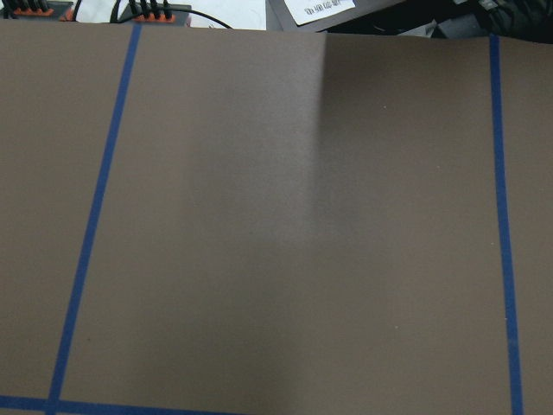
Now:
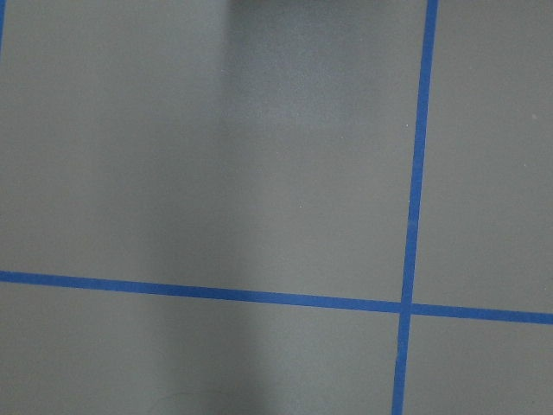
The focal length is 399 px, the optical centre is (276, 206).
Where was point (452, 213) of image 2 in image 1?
[551, 331]
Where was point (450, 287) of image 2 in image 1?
out of view
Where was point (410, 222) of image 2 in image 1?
[510, 342]
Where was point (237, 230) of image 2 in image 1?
[331, 353]
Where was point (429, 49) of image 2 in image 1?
[501, 174]
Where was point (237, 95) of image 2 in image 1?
[326, 216]
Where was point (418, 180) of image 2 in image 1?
[511, 297]
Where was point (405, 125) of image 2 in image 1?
[490, 244]
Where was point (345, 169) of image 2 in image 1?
[436, 288]
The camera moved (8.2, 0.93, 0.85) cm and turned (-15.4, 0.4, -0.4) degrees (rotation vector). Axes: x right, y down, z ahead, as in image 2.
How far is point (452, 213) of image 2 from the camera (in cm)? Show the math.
Match in image 1: (551, 331)
Lens distortion: small
With the camera's turn undone = (551, 331) rotated by (15.4, -0.4, 0.4) degrees = (534, 221)
Shift in x = 534 - 452 = 82 px
Pixels from centre = 534 - 276 = 258 px
Depth = (focal length * move right - pixels from centre * move ahead) / shift = (399 * 8.2 - 258 * 0.85) / 82 = (3271.8 - 219.3) / 82 = 3052.5 / 82 = 37.2 cm
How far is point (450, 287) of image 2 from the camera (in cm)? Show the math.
Match in image 1: out of view, so can't triangulate
Depth by eye: about 36.7 cm
